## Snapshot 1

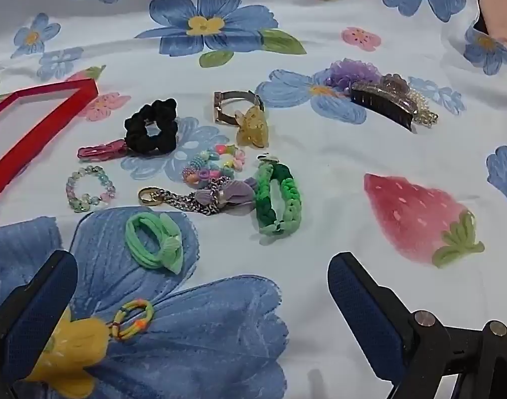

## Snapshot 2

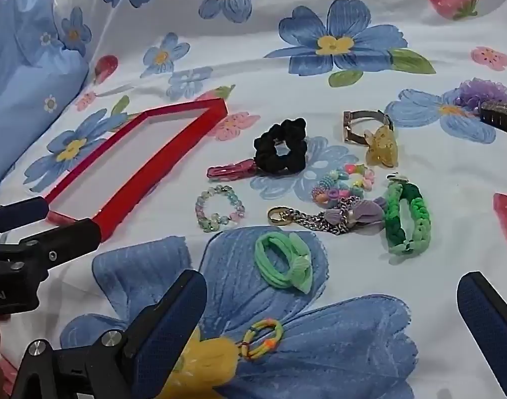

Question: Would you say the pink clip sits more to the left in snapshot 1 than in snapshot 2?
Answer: yes

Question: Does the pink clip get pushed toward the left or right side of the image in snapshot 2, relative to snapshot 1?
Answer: right

